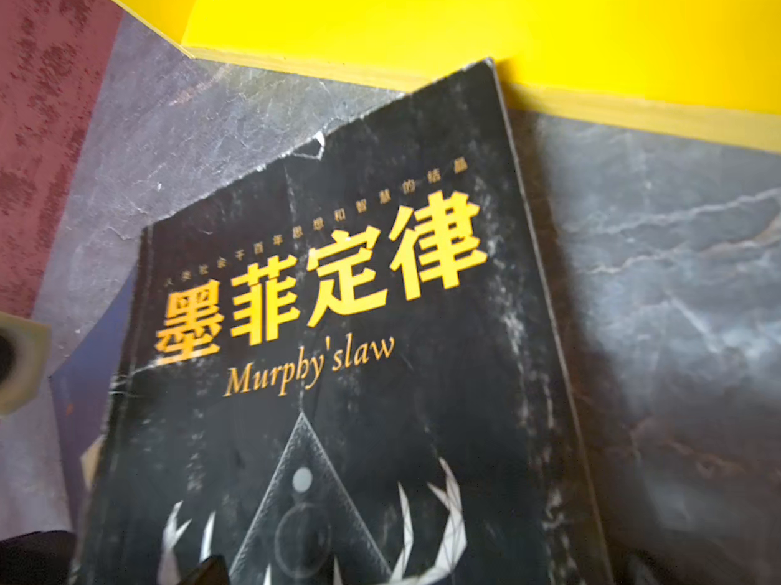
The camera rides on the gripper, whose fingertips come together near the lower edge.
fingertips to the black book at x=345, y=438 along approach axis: 3.9 cm.
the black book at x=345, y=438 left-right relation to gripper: Left.
